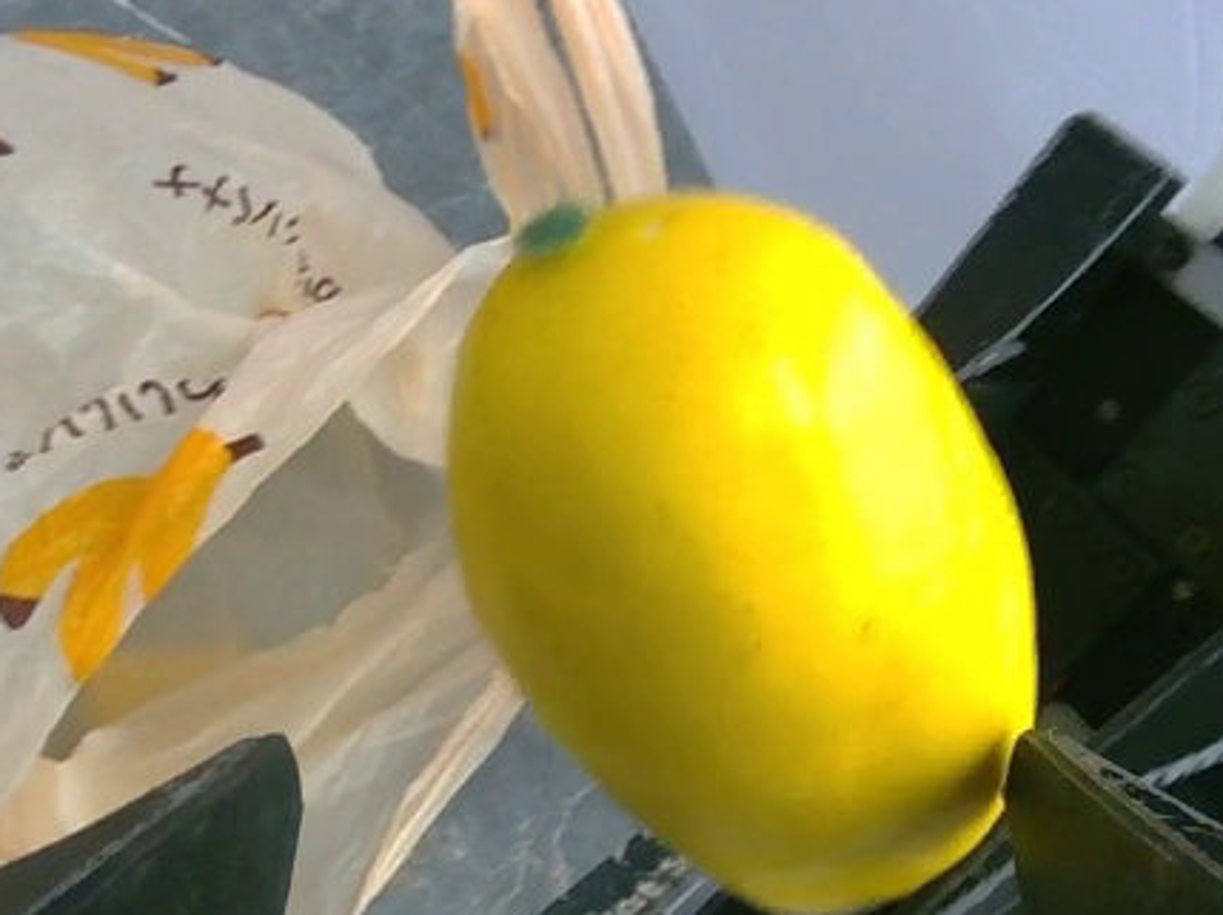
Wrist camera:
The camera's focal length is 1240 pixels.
Question: Give me the width of the plastic lemon, please. [cm]
Answer: 5.3 centimeters.

Question: How far is the plastic lemon from where the picture was taken in cm?
Answer: 10.8 centimeters.

